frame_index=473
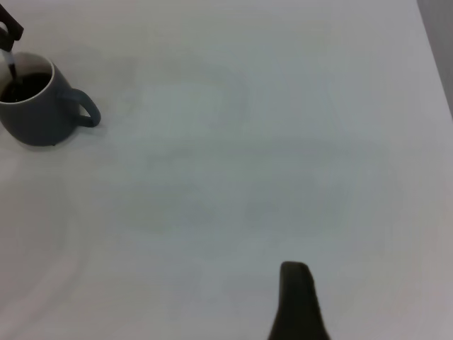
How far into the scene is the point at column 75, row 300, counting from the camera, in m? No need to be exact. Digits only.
0.46
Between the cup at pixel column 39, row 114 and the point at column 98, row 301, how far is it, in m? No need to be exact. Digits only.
0.23
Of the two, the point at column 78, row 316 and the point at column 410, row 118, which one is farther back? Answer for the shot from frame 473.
point at column 410, row 118
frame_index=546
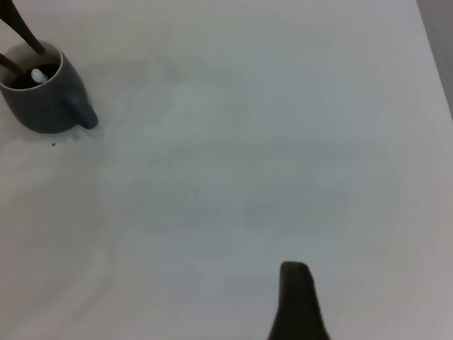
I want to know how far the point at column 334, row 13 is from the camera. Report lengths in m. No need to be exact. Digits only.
0.68
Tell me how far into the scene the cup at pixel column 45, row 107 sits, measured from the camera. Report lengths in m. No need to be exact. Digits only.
0.51
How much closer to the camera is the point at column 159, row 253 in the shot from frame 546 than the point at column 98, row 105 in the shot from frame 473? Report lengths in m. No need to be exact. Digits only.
0.10
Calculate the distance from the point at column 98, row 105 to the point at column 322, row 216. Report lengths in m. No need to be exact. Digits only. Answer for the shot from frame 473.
0.33
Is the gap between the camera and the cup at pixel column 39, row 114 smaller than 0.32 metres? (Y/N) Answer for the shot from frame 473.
N.
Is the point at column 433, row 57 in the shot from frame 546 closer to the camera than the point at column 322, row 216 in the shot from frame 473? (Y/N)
N.
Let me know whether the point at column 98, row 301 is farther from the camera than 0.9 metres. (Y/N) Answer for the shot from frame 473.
N.
